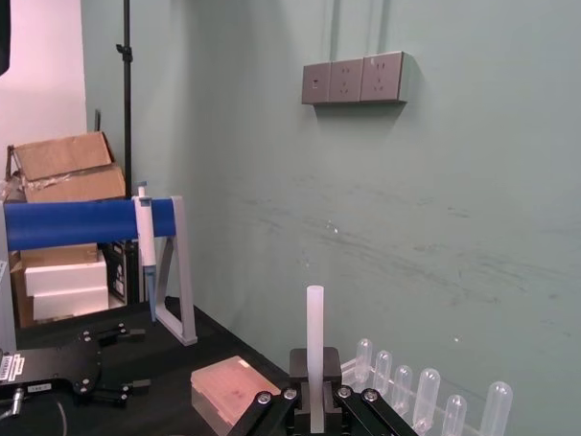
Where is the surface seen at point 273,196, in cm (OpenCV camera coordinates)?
(-4.7, -5.9, 106.4)

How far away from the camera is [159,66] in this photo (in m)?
1.547

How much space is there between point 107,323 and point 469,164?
2.500 ft

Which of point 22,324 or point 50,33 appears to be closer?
point 22,324

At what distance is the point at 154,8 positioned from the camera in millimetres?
1537

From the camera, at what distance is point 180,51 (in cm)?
140.0

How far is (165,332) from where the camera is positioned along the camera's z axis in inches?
29.51

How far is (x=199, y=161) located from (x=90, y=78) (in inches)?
57.63

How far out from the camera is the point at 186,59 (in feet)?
4.511

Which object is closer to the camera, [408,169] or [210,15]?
[408,169]

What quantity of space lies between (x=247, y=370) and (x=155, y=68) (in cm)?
142.1

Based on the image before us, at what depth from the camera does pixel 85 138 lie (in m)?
1.695

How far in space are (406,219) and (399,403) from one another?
48.6 cm

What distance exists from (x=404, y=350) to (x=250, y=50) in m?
0.889

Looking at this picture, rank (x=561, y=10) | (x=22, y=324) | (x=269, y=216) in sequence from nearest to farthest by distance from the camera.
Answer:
(x=561, y=10)
(x=269, y=216)
(x=22, y=324)

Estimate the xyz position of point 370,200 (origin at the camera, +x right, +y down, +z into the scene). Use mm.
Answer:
(173, -37, 818)

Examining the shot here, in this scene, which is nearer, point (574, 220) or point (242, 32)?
point (574, 220)

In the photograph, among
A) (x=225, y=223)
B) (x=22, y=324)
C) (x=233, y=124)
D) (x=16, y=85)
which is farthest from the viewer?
(x=16, y=85)

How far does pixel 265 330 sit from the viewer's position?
1.152 metres

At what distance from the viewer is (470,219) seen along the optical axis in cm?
66.1

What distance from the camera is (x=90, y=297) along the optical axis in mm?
1686

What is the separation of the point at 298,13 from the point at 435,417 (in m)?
0.918

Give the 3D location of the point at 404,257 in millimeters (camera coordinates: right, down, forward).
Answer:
(231, 80, 766)
